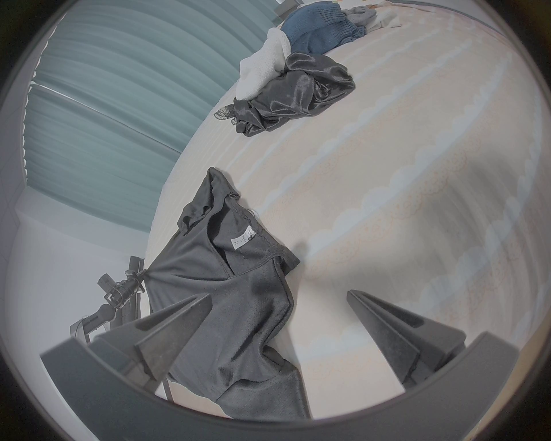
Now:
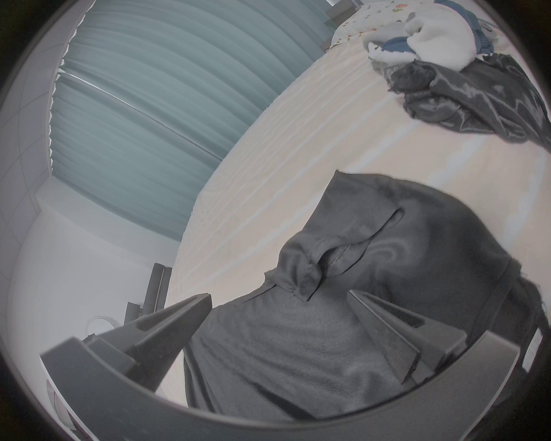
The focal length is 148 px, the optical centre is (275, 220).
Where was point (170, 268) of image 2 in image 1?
[142, 259]
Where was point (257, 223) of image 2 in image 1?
[184, 198]
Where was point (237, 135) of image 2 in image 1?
[191, 129]
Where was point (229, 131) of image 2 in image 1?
[185, 126]
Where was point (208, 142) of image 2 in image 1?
[168, 138]
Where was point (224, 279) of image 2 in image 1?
[170, 233]
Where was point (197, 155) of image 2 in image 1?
[159, 150]
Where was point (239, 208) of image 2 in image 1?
[180, 192]
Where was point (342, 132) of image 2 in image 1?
[219, 142]
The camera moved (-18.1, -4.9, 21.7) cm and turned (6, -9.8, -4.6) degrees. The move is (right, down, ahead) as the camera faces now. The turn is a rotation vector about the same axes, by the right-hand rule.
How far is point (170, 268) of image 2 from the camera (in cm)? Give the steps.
Same point in image 1: (142, 259)
Lens distortion: too large to triangulate
Depth ≈ 187.4 cm
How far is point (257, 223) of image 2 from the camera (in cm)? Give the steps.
Same point in image 1: (184, 198)
Lens distortion: too large to triangulate
Depth ≈ 27.4 cm
